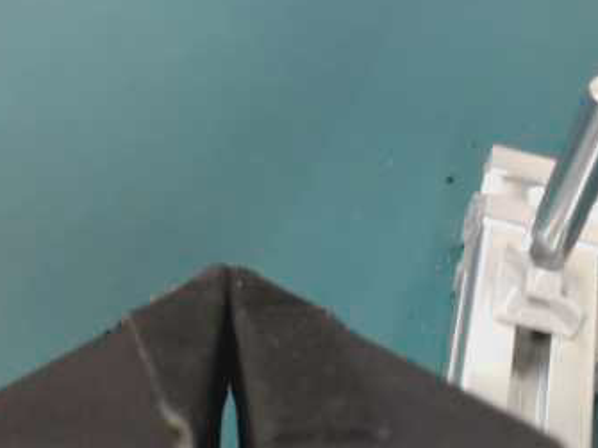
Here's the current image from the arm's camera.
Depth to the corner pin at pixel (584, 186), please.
262 mm.
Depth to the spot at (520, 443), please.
90 mm.
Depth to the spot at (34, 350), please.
284 mm.
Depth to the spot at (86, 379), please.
101 mm.
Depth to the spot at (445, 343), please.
310 mm.
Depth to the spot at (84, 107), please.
352 mm.
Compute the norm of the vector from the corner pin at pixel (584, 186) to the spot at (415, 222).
86 mm.
